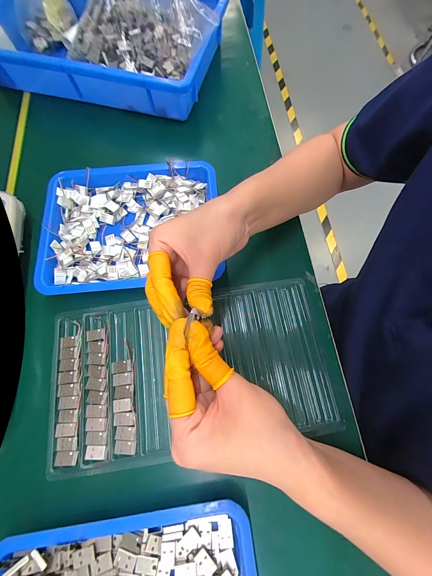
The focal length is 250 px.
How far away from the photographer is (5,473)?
23.8cm

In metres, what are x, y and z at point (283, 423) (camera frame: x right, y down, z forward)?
(0.044, 0.088, 0.161)

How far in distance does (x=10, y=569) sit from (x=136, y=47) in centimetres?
62.0

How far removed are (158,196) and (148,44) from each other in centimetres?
25.7

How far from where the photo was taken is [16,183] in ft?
1.490

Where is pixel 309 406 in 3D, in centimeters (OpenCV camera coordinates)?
(9.7, 12.3, 25.8)

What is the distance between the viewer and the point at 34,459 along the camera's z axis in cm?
24.3

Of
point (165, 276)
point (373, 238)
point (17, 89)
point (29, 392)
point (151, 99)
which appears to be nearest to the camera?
point (165, 276)

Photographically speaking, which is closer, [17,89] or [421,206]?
[421,206]

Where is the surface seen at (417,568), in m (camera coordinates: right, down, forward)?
(0.138, 0.192, 0.170)

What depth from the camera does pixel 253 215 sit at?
0.226 m

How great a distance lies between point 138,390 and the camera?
0.853 feet

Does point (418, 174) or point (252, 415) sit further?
point (418, 174)

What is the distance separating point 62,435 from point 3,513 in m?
0.071

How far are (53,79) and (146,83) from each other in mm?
158

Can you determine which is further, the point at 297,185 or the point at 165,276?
the point at 297,185

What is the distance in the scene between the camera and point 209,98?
40.0 cm

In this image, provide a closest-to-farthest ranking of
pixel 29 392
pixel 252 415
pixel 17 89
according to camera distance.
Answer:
pixel 252 415 → pixel 29 392 → pixel 17 89

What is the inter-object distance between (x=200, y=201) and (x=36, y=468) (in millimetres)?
343

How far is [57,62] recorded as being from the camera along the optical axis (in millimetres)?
341

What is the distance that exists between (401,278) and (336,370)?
0.117m

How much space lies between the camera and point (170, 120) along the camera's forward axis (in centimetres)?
39.0

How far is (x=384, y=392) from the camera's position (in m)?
0.228
